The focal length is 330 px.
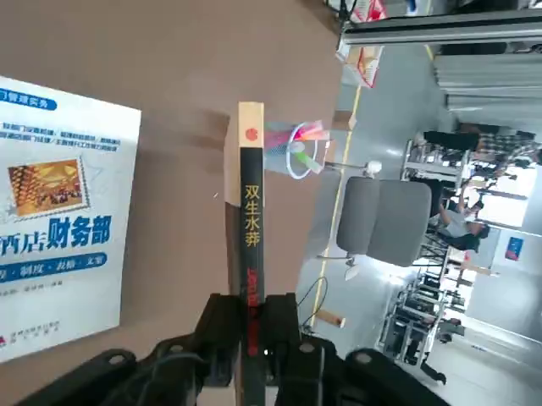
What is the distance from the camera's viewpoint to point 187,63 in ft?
1.382

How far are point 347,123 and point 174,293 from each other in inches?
75.63

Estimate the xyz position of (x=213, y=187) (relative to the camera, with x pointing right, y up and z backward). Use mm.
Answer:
(-93, 30, -511)

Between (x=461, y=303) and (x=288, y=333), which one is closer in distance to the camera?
(x=288, y=333)

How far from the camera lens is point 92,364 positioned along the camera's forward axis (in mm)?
91

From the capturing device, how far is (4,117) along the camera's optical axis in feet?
0.804

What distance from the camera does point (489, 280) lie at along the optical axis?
5.676 metres

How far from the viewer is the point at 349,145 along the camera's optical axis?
111.55 inches

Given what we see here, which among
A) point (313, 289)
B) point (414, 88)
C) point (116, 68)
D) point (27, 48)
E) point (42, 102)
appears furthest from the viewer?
point (414, 88)

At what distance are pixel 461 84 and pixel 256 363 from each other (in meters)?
5.534

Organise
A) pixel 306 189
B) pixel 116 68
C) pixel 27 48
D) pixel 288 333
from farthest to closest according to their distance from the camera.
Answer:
pixel 306 189 > pixel 116 68 > pixel 27 48 > pixel 288 333

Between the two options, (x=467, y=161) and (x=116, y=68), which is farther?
(x=467, y=161)

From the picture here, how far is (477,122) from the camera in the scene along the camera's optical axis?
5548mm

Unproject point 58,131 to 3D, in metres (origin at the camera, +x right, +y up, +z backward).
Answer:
(-0.183, 0.064, -0.276)

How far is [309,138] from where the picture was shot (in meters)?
0.512

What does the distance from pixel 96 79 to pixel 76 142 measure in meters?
0.087

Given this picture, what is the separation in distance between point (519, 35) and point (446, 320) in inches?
254.64

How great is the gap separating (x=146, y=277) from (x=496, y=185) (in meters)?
6.453

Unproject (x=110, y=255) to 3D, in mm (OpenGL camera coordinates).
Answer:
(-172, -52, -344)

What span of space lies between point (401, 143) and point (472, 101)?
1.886m

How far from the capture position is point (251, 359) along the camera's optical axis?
0.422 ft

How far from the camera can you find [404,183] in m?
1.597

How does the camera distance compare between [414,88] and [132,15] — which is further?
[414,88]
